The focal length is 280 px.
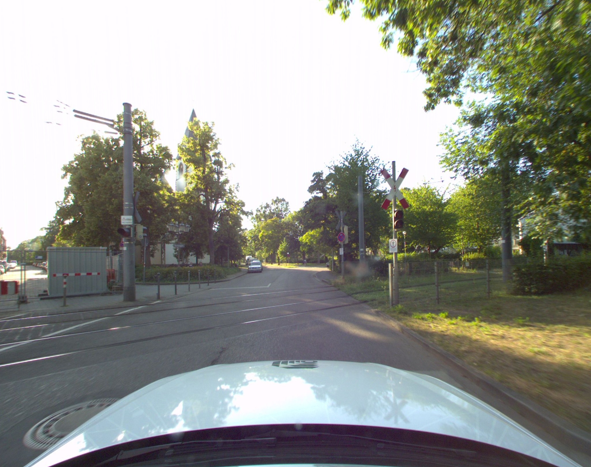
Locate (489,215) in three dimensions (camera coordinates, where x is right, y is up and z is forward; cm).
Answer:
(818, 73, 1200)

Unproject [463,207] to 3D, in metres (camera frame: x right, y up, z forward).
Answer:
(17.58, 2.64, 29.93)

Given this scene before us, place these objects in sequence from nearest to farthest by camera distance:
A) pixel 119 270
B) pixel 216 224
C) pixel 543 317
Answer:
1. pixel 543 317
2. pixel 119 270
3. pixel 216 224

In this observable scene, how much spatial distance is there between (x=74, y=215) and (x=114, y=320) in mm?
41663

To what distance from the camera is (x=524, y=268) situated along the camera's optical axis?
32.6 feet

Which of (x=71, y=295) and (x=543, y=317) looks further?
(x=71, y=295)

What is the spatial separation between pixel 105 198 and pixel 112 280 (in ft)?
45.2

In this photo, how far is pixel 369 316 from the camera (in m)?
6.87

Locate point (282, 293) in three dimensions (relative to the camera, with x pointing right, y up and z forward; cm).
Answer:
(-59, -261, 1201)

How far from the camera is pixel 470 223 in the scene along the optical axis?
30.9 meters

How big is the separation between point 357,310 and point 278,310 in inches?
88.6

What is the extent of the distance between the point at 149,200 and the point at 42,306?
54.2 ft

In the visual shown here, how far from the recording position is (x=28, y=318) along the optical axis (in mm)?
7260

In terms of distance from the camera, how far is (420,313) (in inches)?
264

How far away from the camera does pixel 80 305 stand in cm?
949

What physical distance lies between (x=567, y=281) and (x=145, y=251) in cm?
5864

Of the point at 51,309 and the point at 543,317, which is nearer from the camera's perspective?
the point at 543,317

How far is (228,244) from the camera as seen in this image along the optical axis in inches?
1480

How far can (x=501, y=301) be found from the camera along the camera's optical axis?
862 cm

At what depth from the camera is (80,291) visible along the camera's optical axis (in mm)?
12072

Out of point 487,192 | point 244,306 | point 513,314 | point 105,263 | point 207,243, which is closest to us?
point 513,314

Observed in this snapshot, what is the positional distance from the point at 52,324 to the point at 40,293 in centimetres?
995

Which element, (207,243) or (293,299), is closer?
(293,299)
